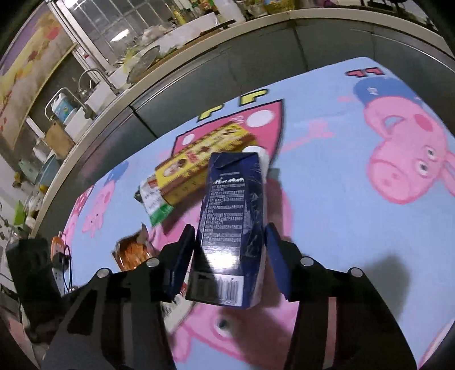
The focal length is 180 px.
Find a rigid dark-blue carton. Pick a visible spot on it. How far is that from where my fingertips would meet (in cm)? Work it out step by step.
Where the fingertips would meet: at (230, 234), depth ≈ 12.9 cm
Rigid dark-blue carton: at (232, 224), depth ≈ 11.3 cm
Forward = object depth - fingertip depth = 11.3 - 12.9 = -1.6 cm
Right of the fingertips ≈ 0.1 cm
Down from the fingertips ≈ -1.2 cm
Straight-line distance = √(forward² + right² + down²) = √((-1.6)² + 0.1² + (-1.2)²) = 2.0 cm
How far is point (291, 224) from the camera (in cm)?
14.3
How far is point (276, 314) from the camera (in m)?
0.11
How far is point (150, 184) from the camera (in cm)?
21.4
